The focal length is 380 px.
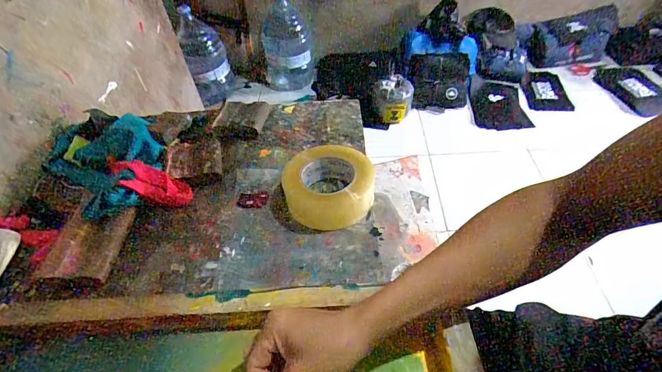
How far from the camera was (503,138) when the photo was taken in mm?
1556

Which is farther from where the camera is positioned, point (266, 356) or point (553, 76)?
point (553, 76)

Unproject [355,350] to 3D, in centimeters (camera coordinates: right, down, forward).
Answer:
(2.2, 14.9, 34.4)

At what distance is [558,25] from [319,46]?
110.2 cm

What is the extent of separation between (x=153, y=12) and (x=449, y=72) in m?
1.194

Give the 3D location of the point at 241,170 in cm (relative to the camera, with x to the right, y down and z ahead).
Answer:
(-14.5, -2.5, 61.8)

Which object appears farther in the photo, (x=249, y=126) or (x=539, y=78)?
(x=539, y=78)

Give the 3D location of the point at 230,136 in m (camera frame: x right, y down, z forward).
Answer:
(-0.180, -0.088, 0.682)

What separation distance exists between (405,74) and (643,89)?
1.061 m

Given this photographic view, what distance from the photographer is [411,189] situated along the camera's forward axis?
568 millimetres

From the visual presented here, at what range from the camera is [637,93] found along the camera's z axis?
1.665 m

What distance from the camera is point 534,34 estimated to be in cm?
175.2

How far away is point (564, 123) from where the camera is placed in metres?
1.673

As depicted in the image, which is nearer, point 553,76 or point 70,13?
point 70,13

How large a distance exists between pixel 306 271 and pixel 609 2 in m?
2.027

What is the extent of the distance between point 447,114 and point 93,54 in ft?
4.418

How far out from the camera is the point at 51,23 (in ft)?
2.284

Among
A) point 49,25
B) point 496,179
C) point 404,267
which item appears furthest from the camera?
point 496,179

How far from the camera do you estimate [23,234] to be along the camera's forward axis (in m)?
0.545

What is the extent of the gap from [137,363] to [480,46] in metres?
1.802

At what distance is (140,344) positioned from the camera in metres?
0.420

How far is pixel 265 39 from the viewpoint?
1.764 meters

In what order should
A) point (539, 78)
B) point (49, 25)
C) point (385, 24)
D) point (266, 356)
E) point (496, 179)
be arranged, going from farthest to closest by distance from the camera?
point (385, 24)
point (539, 78)
point (496, 179)
point (49, 25)
point (266, 356)
